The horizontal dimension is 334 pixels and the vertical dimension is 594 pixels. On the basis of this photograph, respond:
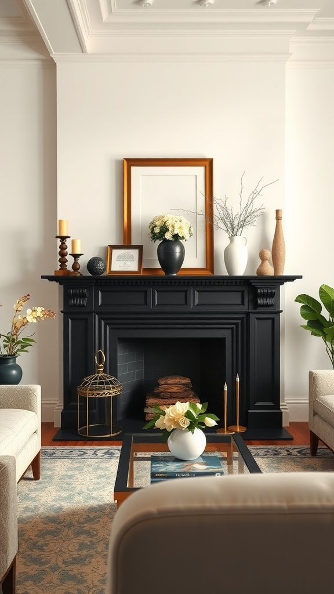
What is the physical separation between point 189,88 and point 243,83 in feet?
1.48

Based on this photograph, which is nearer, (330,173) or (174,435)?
(174,435)

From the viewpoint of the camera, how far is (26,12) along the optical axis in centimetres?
412

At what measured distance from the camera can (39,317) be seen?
4051 mm

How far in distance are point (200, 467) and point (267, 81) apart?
3331mm

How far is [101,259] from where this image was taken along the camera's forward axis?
434 cm

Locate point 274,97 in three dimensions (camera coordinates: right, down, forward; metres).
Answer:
(0.90, -1.66, 4.44)

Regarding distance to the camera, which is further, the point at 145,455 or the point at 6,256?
the point at 6,256

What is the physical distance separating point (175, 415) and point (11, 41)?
3.65 metres

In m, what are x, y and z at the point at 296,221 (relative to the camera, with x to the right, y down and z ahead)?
(1.12, -0.66, 4.62)

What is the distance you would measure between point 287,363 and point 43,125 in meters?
2.95

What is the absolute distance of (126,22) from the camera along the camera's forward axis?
164 inches

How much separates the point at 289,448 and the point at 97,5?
3.51m

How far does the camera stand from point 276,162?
4465 mm

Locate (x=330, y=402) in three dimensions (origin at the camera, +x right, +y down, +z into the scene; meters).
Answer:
(1.04, 0.67, 3.38)

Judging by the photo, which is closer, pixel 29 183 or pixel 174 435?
pixel 174 435

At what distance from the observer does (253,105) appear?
4438mm

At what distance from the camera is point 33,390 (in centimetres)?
321

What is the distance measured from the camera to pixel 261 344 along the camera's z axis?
173 inches

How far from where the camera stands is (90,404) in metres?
4.35

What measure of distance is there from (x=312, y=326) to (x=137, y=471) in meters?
2.36
